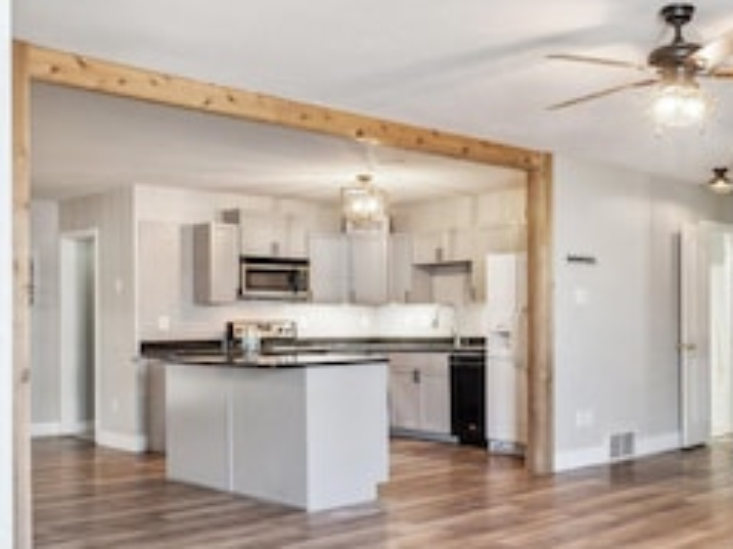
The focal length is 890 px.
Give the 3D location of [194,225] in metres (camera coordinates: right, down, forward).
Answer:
(-1.58, -0.46, 9.09)

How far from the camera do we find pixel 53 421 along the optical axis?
32.1 ft

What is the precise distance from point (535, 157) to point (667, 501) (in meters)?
2.83

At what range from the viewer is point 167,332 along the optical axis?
29.4 feet

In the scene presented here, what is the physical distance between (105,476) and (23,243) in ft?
10.0

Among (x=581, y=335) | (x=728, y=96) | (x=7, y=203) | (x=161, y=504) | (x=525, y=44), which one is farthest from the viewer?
(x=581, y=335)

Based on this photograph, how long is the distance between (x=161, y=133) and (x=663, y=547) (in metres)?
4.46

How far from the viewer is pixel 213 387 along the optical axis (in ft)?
21.1

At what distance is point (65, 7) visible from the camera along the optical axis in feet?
13.7

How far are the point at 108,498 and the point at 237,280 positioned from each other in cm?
303

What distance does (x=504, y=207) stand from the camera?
8.87 meters

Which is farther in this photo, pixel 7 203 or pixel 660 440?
pixel 660 440

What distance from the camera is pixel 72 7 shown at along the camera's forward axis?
4.17 m

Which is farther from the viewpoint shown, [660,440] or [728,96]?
[660,440]

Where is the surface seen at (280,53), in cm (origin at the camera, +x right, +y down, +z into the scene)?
(-39, -111, 471)

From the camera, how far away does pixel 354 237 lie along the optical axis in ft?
32.8

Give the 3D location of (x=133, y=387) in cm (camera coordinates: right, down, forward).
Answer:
(-205, 106, 864)

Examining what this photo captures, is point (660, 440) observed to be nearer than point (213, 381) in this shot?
No

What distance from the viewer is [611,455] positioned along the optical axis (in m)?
7.26

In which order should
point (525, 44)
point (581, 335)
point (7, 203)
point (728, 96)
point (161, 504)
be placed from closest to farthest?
point (7, 203), point (525, 44), point (728, 96), point (161, 504), point (581, 335)

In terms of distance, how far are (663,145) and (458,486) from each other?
3.05 m

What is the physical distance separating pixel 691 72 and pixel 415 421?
19.9 ft

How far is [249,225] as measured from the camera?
9070mm
